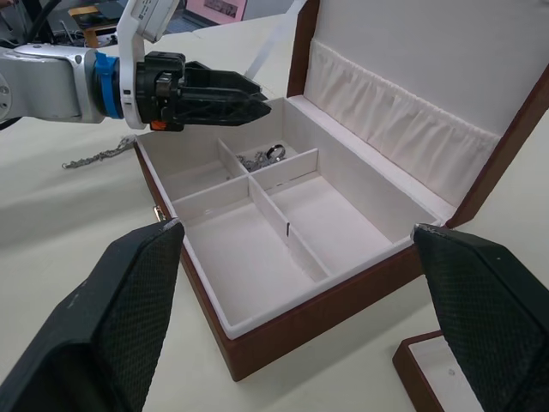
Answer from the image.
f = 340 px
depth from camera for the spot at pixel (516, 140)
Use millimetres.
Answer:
about 195 millimetres
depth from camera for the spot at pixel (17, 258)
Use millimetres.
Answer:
about 288 millimetres
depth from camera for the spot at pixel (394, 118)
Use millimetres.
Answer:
about 279 millimetres
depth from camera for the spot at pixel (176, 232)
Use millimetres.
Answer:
about 95 millimetres
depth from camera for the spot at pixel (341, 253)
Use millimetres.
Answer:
about 279 millimetres
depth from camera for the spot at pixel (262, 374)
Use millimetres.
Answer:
about 217 millimetres
